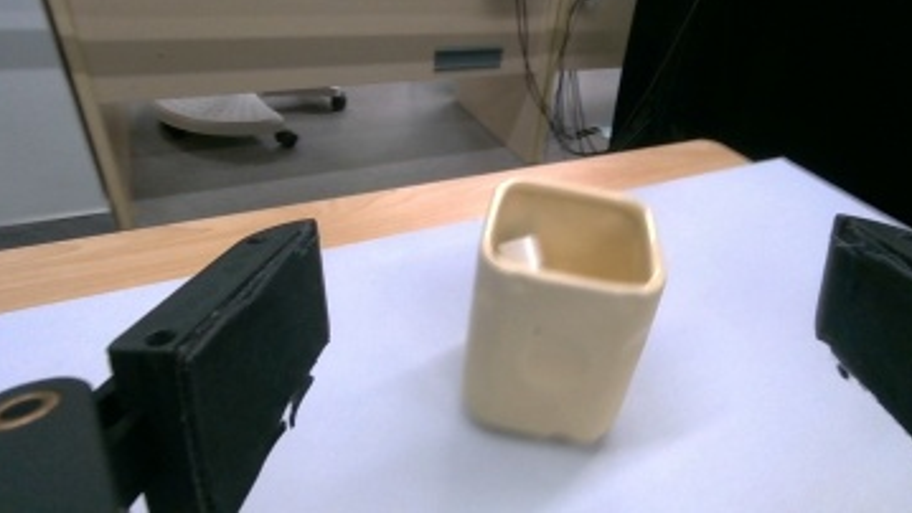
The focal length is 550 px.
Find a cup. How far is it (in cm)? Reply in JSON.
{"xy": [567, 285], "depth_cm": 22.8}
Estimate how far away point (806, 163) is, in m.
1.41
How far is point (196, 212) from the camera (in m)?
1.44
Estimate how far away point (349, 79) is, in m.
1.42
